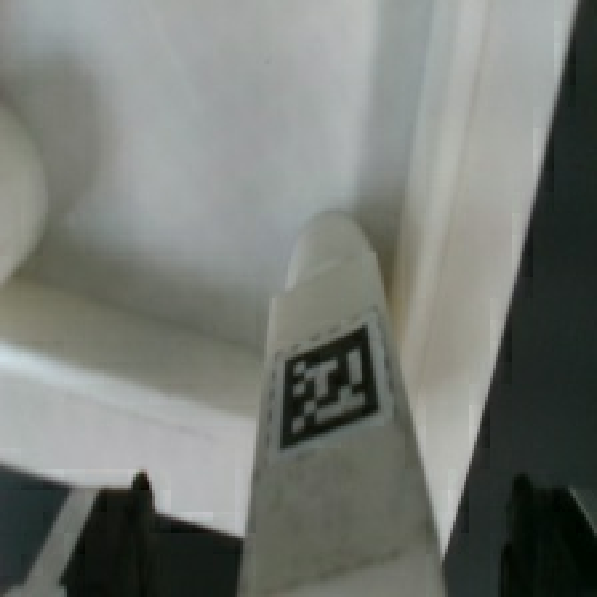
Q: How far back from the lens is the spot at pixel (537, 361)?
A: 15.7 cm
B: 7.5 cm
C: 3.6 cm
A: A
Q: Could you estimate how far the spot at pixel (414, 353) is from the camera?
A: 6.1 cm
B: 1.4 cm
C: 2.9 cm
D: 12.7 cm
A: D
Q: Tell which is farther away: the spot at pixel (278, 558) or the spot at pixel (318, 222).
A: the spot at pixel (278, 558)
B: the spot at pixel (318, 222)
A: B
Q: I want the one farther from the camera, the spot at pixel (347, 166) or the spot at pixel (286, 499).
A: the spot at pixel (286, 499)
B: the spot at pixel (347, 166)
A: B
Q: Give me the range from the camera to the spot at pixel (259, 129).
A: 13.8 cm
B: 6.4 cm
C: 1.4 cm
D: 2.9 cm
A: A
